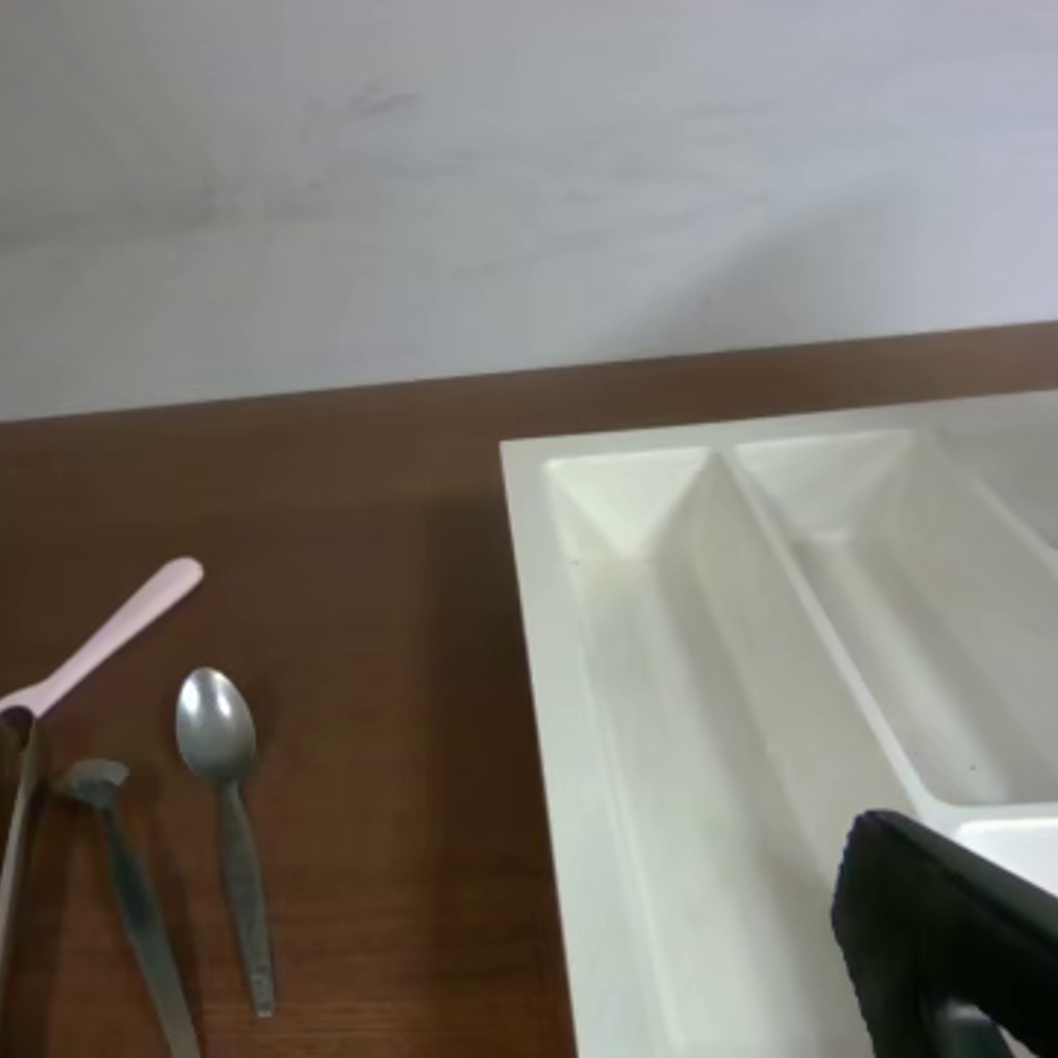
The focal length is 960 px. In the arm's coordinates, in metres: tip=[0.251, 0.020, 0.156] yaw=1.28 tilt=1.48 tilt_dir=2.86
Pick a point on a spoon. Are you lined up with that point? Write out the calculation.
Spoon: pixel (210, 706)
Going straight down, the gripper lands: below the picture
Gap right in the picture ≈ -0.079 m
Gap up in the picture ≈ 0.188 m
Picture right, in the arm's axes = (cos(yaw), sin(yaw)) = (cos(1.28), sin(1.28)) = (0.287, 0.958)
Picture up, in the arm's axes = (-sin(yaw), cos(yaw)) = (-0.958, 0.287)
Move = gap right * picture right + gap up * picture up = -0.079 * (0.287, 0.958) + 0.188 * (-0.958, 0.287) = (-0.203, -0.022) m
Target = tip + move = (0.251, 0.020) + (-0.203, -0.022) = (0.048, -0.002) m
Distance to move = sqrt((-0.203)^2 + (-0.022)^2) = 0.204 m
Lined up (within 0.02 m)? 0.204 >= 0.02, so no
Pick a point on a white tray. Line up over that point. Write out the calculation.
White tray: pixel (865, 603)
Going straight down, the gripper lands: below the picture
Gap right in the picture ≈ 0.171 m
Gap up in the picture ≈ 0.246 m
Picture right, in the arm's axes = (cos(yaw), sin(yaw)) = (cos(1.28), sin(1.28)) = (0.287, 0.958)
Picture up, in the arm's axes = (-sin(yaw), cos(yaw)) = (-0.958, 0.287)
Move = gap right * picture right + gap up * picture up = 0.171 * (0.287, 0.958) + 0.246 * (-0.958, 0.287) = (-0.187, 0.234) m
Target = tip + move = (0.251, 0.020) + (-0.187, 0.234) = (0.064, 0.254) m
Distance to move = sqrt((-0.187)^2 + 0.234^2) = 0.300 m
Lined up already (within 0.02 m)? 0.300 >= 0.02, so no
